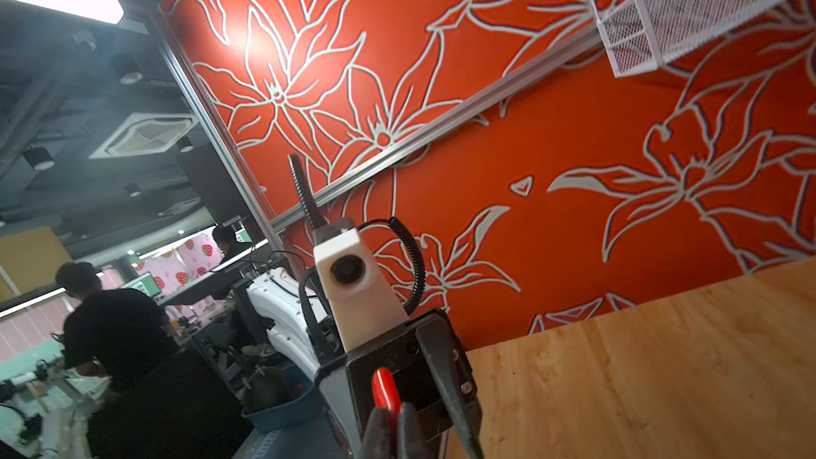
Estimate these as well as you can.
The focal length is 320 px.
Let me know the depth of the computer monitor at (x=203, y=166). 0.920m
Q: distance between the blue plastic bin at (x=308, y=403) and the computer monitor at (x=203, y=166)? 0.676m
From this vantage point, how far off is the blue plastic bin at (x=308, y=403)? 0.756m
